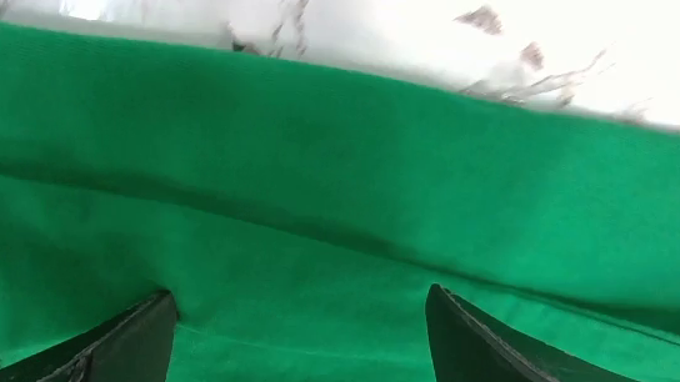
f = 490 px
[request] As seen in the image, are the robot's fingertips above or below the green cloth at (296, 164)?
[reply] below
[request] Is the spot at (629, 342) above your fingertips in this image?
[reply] no
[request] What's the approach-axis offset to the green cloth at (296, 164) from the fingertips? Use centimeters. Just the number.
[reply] 2.2
